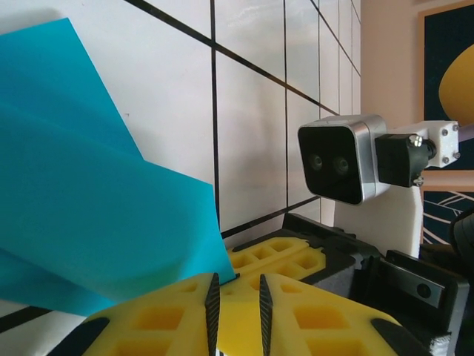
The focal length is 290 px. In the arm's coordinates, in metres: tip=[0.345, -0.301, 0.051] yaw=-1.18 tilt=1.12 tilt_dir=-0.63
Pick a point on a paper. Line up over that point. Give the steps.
Paper: pixel (89, 186)
Where the gripper would land: (177, 274)
Error right in the picture ≈ -0.032 m
Error up in the picture ≈ 0.033 m
Picture right, in the arm's axes = (cos(yaw), sin(yaw)) = (cos(-1.18), sin(-1.18)) = (0.381, -0.925)
Picture up, in the arm's axes = (-sin(yaw), cos(yaw)) = (0.925, 0.381)
Move = error right × picture right + error up × picture up = -0.032 × (0.381, -0.925) + 0.033 × (0.925, 0.381) = (0.018, 0.042) m
New position = tip + move = (0.345, -0.301) + (0.018, 0.042) = (0.363, -0.259) m
Distance to move = √(0.018² + 0.042²) = 0.046 m
Lined up before the move (within 0.02 m)? 0.046 ≥ 0.02, so no
